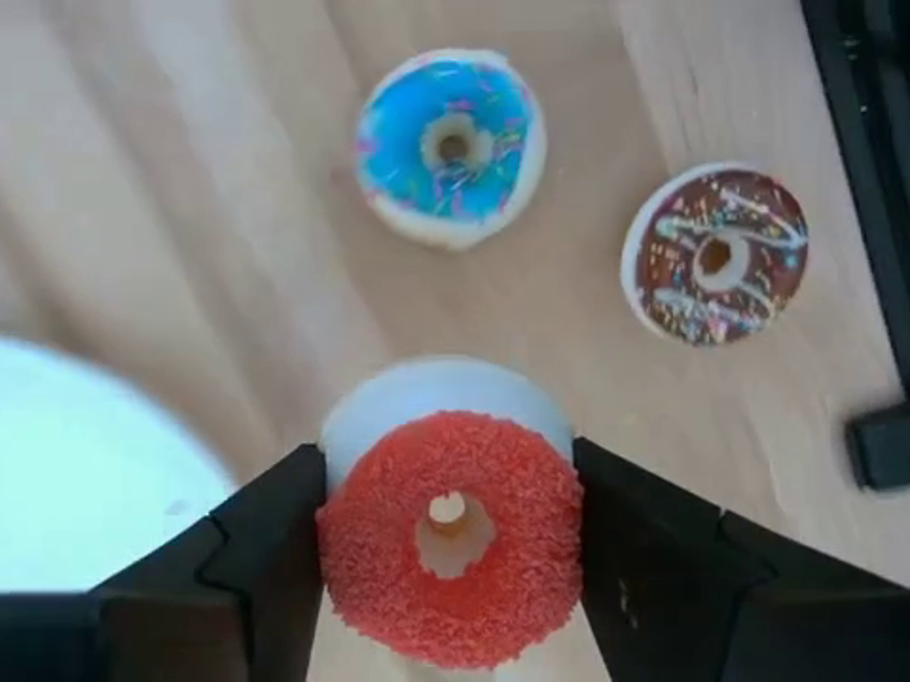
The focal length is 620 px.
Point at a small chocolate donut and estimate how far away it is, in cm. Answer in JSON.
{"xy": [713, 258], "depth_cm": 15.9}
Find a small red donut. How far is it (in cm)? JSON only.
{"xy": [461, 622], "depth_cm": 8.6}
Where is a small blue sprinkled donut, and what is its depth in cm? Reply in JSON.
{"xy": [448, 144], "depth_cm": 15.7}
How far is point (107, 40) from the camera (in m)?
0.167
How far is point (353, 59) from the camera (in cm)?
16.6
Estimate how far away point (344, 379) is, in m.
0.191
